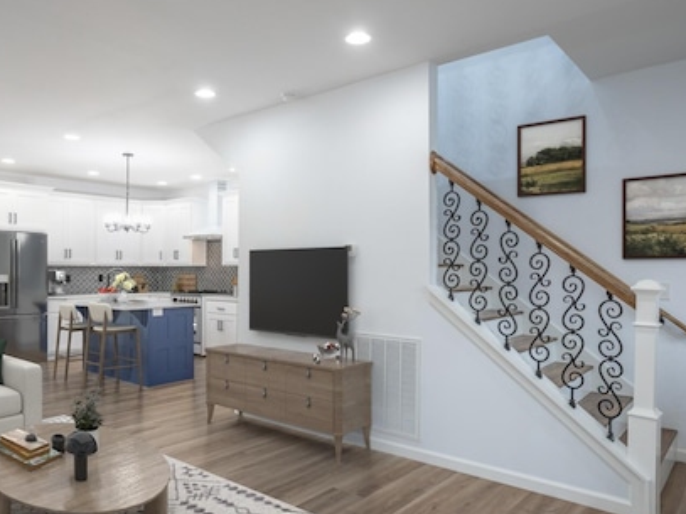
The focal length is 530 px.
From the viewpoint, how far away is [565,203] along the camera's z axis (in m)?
4.60

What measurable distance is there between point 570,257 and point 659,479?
143 centimetres

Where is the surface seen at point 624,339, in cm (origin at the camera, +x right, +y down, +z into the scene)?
(217, 65, 432)

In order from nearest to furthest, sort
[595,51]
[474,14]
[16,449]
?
[16,449] → [474,14] → [595,51]

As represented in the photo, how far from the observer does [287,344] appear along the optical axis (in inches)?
186

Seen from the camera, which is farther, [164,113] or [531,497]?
[164,113]

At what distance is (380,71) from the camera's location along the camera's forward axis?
4.13 meters

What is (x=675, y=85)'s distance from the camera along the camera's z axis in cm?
418

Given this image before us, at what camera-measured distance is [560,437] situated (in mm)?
3371

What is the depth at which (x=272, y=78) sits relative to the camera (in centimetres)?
420

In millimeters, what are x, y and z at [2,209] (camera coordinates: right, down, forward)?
(-4679, -646, 6986)

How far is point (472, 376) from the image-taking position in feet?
12.2

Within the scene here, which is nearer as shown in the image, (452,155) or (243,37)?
(243,37)

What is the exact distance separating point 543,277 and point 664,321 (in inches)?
35.1

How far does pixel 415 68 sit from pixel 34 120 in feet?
12.4

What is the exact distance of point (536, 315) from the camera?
4603 millimetres

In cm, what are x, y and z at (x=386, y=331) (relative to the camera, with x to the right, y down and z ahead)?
(33, 58, 415)

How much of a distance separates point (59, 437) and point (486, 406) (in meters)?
2.66

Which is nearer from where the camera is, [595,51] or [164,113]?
[595,51]

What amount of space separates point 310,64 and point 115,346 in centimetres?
417

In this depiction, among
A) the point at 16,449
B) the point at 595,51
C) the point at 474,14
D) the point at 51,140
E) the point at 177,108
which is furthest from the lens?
the point at 51,140

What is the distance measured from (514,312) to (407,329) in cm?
109

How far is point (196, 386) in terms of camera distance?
608cm
